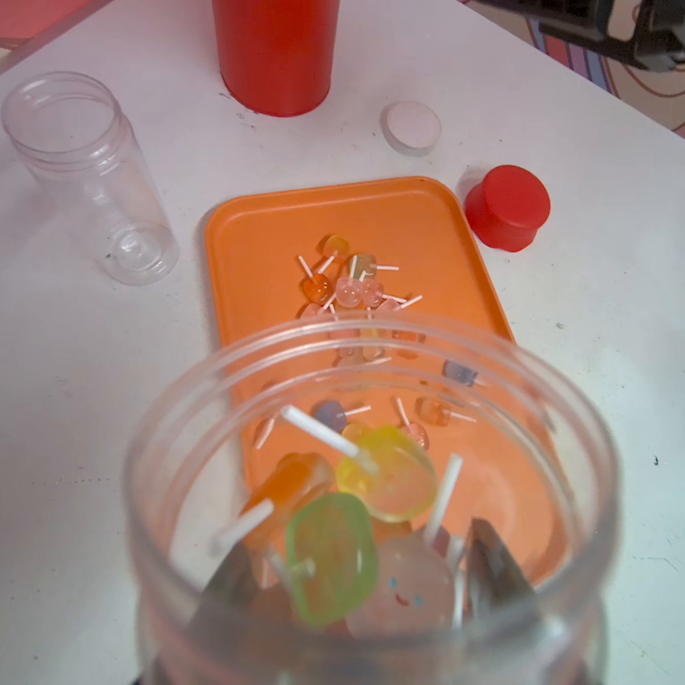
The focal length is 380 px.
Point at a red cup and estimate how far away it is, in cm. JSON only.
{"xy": [275, 53], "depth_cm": 31.6}
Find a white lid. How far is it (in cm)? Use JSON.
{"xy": [410, 128], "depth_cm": 37.6}
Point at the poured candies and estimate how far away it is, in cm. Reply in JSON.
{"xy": [353, 285], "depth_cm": 29.8}
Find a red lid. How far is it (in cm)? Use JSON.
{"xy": [506, 208], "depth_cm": 33.1}
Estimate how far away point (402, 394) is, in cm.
28.0
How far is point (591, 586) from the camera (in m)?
0.265
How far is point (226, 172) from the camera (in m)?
0.332
